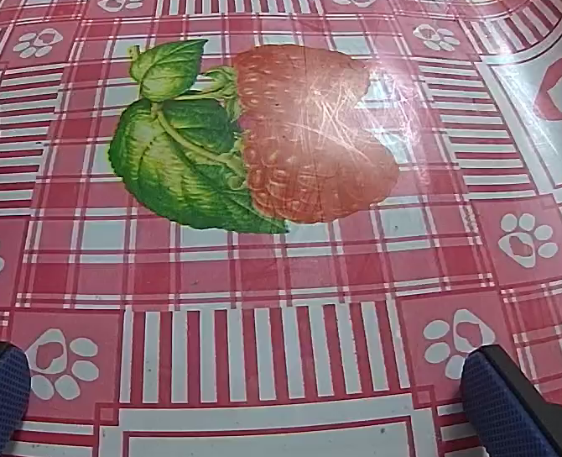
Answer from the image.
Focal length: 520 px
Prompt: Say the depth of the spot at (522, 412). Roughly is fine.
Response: 3 inches

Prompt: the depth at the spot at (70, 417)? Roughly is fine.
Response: 4 inches

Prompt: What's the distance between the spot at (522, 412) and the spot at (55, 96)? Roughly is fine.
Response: 6 inches

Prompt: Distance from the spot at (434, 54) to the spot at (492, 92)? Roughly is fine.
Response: 1 inch

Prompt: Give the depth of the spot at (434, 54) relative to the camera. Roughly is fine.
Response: 7 inches

